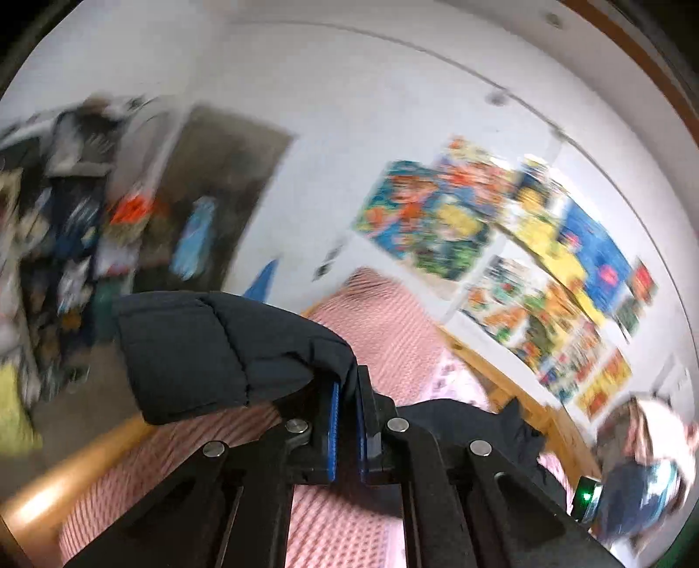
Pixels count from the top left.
[INFO] distant one of the spot at (x=379, y=297), the wall drawings near (x=516, y=244): The wall drawings near (x=516, y=244)
[INFO] farther object (the spot at (x=398, y=266) | the spot at (x=221, y=455)): The spot at (x=398, y=266)
[INFO] estimated depth of the spot at (x=199, y=472): 0.056 meters
[INFO] the spot at (x=212, y=405) distance from lens: 0.102 meters
[INFO] the spot at (x=444, y=116) depth (from camera): 0.903 meters
[INFO] the spot at (x=338, y=81) camera distance: 1.000 meters
